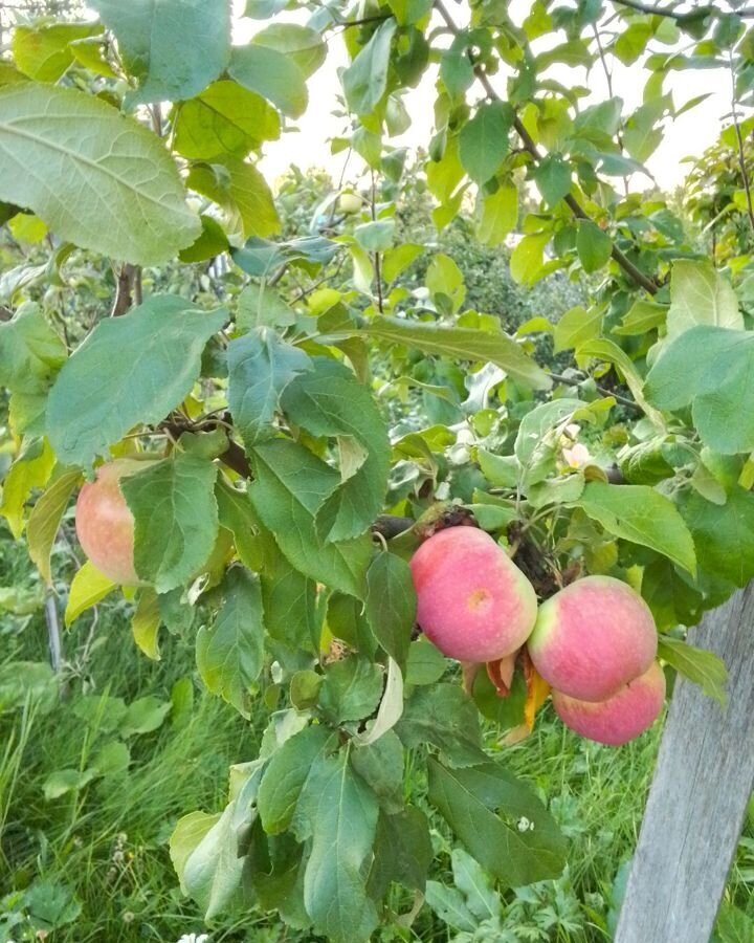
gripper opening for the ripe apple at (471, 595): 7.0 cm
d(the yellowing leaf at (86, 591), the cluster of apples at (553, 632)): 26.5 cm
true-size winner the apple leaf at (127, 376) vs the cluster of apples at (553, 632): The cluster of apples
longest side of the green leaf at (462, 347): 8.5 cm
